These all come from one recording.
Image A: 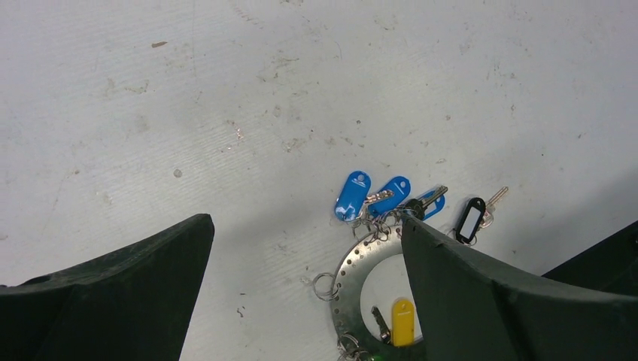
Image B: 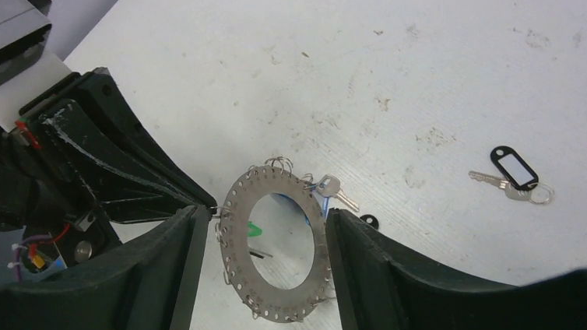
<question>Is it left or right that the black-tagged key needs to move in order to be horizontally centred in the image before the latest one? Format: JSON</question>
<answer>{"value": "left"}</answer>
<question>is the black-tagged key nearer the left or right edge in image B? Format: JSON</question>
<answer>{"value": "right"}</answer>
